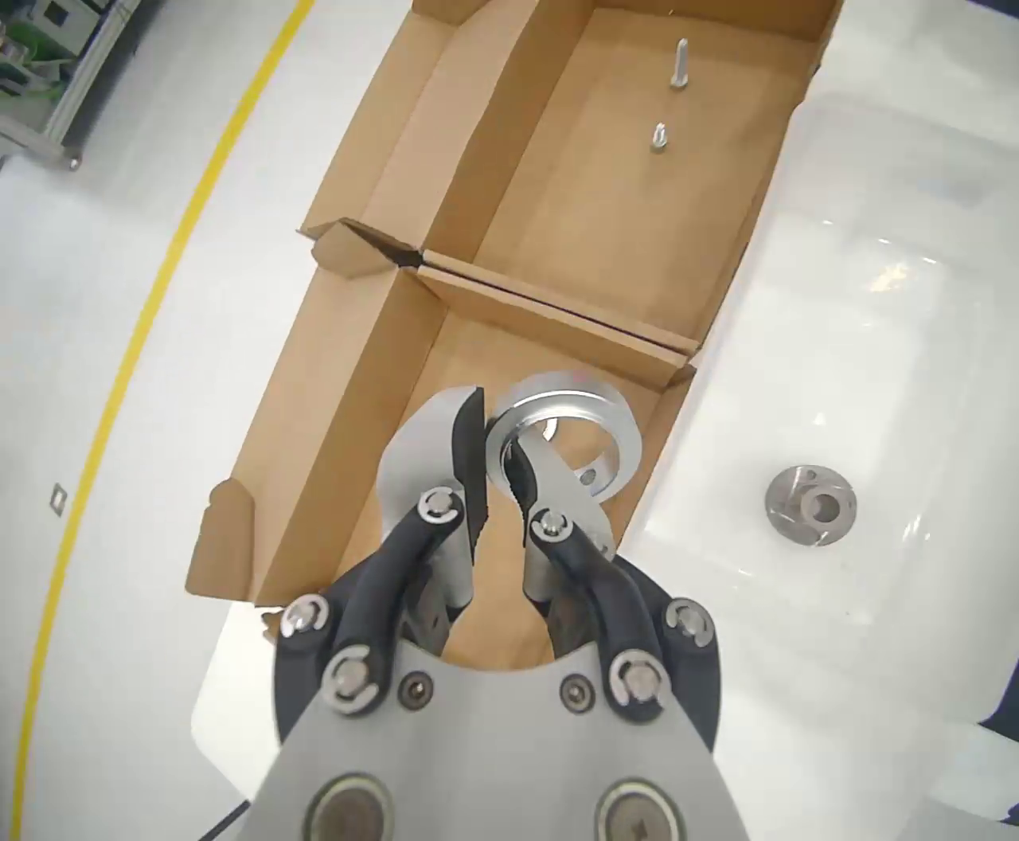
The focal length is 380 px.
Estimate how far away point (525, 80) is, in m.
0.31
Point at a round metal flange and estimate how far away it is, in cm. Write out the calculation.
Position in the image: (808, 503)
Edges: (810, 465), (810, 545)
Apparent size = 545 − 465 = 80 px
Actual size ≈ 5.5 cm
Depth = focal length × actual size ÷ apparent size = 380 × 5.5 ÷ 80 = 26.1 cm
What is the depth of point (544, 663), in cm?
29.6
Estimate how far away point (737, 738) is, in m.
0.26
